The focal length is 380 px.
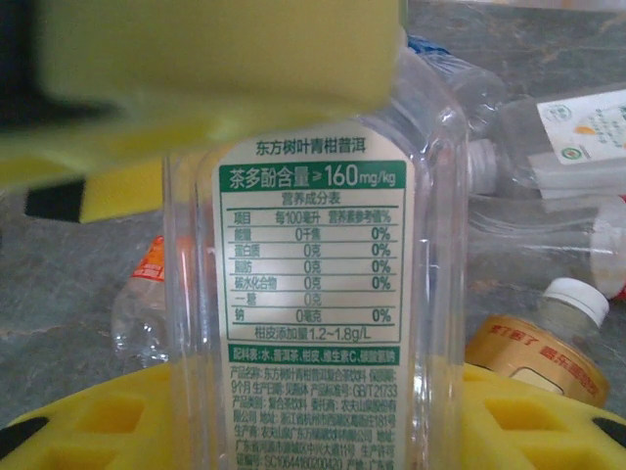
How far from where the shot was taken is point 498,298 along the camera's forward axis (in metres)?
0.261

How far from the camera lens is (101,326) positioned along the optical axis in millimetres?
330

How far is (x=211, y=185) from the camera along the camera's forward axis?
0.063 metres

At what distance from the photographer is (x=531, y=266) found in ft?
0.770

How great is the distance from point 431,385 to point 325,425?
20 mm

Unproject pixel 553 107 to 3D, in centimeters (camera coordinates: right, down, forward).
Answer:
(17.0, -8.9, 27.2)

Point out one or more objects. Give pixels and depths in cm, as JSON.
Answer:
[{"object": "labelled bottle", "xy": [313, 295], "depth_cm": 6.2}]

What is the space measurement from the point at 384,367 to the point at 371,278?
15mm

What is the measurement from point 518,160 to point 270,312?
251 mm

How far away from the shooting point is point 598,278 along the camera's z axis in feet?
0.714

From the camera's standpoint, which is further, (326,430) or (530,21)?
(530,21)

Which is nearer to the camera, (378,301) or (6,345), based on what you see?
(378,301)

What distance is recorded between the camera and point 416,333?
0.212 ft

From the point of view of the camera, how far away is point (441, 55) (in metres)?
0.320

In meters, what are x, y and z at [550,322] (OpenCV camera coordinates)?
(0.125, 0.049, 0.203)

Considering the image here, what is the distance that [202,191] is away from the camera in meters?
0.063
